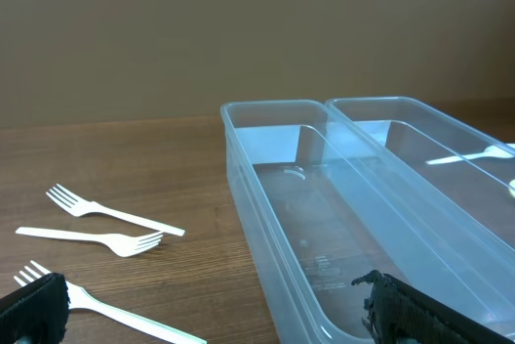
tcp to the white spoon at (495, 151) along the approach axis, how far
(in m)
About 0.226 metres, forward only.
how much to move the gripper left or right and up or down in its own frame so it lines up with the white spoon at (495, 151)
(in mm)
The alignment correction needed for the white spoon at (495, 151) in the end effector's frame is 277 millimetres to the right and 45 millimetres down.
